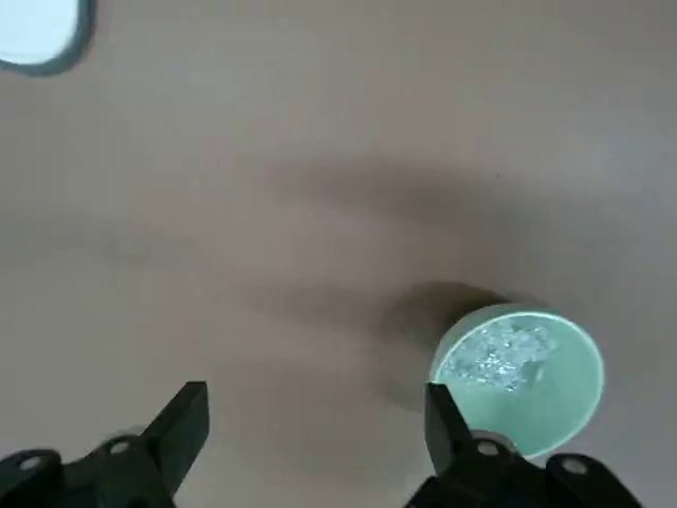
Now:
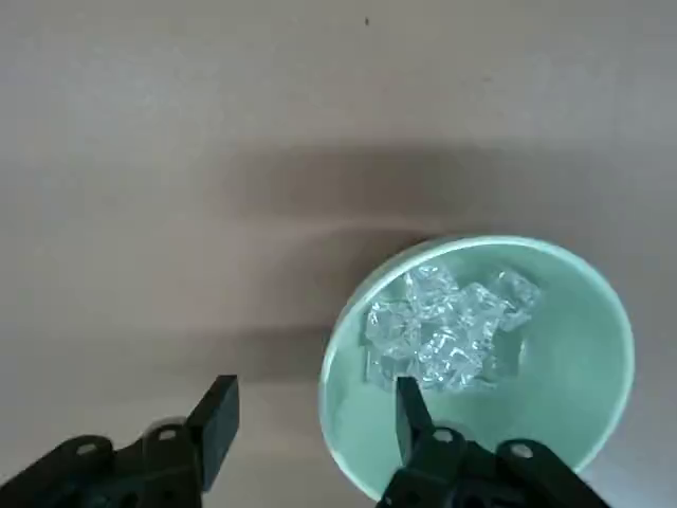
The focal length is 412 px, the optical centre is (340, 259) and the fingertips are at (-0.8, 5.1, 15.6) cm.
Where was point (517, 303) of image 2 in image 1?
[544, 350]
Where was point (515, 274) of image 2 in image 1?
[547, 334]
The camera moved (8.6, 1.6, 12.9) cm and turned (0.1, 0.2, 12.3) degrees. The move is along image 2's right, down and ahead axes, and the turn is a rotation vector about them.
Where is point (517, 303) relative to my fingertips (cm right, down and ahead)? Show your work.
In image 1: (544, 350)
Lens distortion: small
Corrected for the turn = (544, 350) rotated by (-0.1, -0.2, -12.3) degrees = (557, 305)
Shift in x = 557 − 517 = 40 px
Pixels from centre = 557 − 340 = 217 px
Depth = (focal length × move right − pixels from centre × move ahead) / shift = (412 × 8.6 − 217 × 12.9) / 40 = (3543.2 − 2799.3) / 40 = 743.9 / 40 = 18.6 cm
Right of the camera = (x − centre x) × depth / focal length = (517 − 340) × 18.6 / 412 = 8.0 cm
Down from the camera = (y − centre y) × depth / focal length = (303 − 259) × 18.6 / 412 = 2.0 cm
From the fingertips = (right, down, depth) − fingertips = (8.0, 2.0, 18.6) − (-0.8, 5.1, 15.6) = (8.8, -3.1, 3.0) cm
Between the fingers? no
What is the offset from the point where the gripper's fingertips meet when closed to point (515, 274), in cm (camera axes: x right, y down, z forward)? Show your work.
In image 1: (547, 334)
Lens distortion: small
Corrected for the turn = (547, 334) rotated by (-0.1, -0.2, -12.3) degrees = (557, 289)
Shift in x = 557 − 515 = 42 px
Pixels from centre = 557 − 340 = 217 px
Depth = (focal length × move right − pixels from centre × move ahead) / shift = (412 × 8.6 − 217 × 12.9) / 42 = (3543.2 − 2799.3) / 42 = 743.9 / 42 = 17.7 cm
Right of the camera = (x − centre x) × depth / focal length = (515 − 340) × 17.7 / 412 = 7.5 cm
Down from the camera = (y − centre y) × depth / focal length = (274 − 259) × 17.7 / 412 = 0.6 cm
From the fingertips = (right, down, depth) − fingertips = (7.5, 0.6, 17.7) − (-0.8, 5.1, 15.6) = (8.3, -4.5, 2.1) cm
Between the fingers? no
